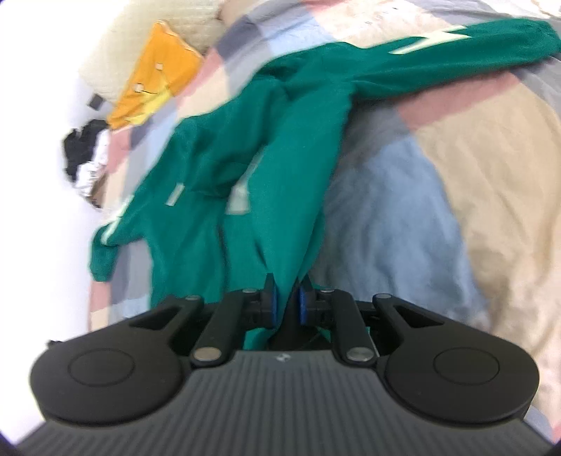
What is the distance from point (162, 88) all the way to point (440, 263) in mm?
1141

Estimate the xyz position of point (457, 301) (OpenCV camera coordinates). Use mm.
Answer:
(172, 85, 212)

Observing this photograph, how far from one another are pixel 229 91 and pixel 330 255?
0.57 metres

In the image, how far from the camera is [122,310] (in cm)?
54.9

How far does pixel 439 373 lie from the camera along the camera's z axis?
4.4cm

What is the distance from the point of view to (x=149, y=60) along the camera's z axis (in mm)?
881

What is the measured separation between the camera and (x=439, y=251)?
0.810 ft

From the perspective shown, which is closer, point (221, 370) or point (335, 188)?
point (221, 370)

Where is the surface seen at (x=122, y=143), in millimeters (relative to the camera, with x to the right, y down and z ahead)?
(-739, -333, 973)

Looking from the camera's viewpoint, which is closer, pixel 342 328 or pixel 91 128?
pixel 342 328

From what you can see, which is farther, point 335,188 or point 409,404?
point 335,188

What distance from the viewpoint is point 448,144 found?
0.944ft

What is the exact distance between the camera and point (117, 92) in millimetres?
1075

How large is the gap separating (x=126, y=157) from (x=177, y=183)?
57.9 centimetres

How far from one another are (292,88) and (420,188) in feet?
0.99

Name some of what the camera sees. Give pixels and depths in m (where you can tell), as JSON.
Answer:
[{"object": "hoodie", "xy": [298, 158]}, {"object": "blanket", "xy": [491, 175], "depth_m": 0.240}, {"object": "orange pillow", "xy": [157, 81], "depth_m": 0.921}]

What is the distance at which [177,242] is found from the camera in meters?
0.47

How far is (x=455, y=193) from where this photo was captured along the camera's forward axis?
10.24 inches
